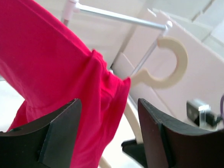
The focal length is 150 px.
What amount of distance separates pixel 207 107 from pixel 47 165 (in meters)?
0.284

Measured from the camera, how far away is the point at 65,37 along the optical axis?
19.9 cm

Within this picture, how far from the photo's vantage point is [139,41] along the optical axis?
0.958 m

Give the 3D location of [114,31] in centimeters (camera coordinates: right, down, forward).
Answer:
(1.2, -31.7, 89.7)

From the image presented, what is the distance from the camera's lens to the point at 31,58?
21.0 centimetres

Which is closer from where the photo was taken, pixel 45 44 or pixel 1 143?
pixel 1 143

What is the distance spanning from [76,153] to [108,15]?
38.6 cm

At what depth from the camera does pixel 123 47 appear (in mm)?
1052

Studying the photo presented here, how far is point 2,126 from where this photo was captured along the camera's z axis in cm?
56.0

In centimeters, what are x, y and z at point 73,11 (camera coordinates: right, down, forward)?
(-9.9, -18.3, 37.9)

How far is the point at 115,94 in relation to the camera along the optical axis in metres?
0.222

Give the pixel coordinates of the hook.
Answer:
[181,63]

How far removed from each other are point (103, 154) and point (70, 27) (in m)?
0.611

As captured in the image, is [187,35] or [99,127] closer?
[99,127]

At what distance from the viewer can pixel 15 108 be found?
0.622 metres

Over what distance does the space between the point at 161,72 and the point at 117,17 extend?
1.652 feet

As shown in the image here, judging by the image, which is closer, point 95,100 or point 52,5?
point 95,100

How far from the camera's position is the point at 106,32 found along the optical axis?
870 millimetres
